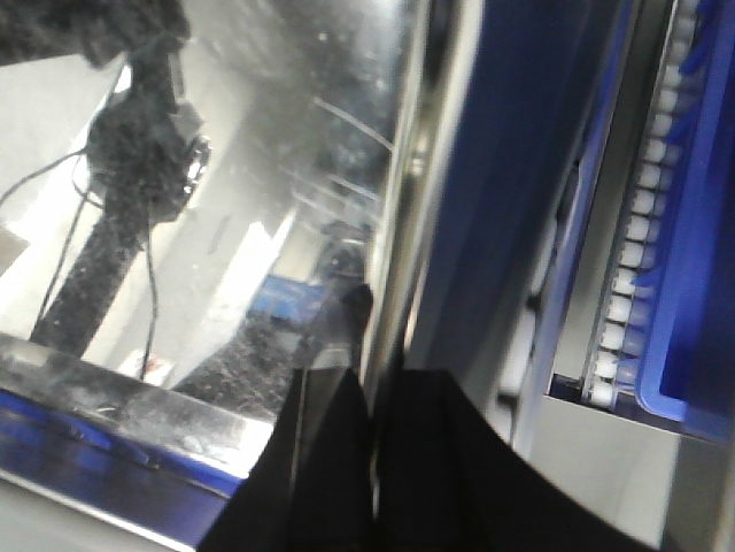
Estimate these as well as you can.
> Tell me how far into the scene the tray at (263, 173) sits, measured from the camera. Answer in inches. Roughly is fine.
8 inches
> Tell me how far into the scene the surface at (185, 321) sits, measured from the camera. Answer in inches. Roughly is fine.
8 inches
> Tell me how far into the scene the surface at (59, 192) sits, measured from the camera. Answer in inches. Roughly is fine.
8 inches
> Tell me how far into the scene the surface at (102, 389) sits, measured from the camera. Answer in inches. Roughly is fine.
8 inches
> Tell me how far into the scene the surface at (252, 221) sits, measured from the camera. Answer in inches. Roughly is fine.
8 inches
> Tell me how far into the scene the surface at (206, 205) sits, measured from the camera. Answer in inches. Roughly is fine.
8 inches
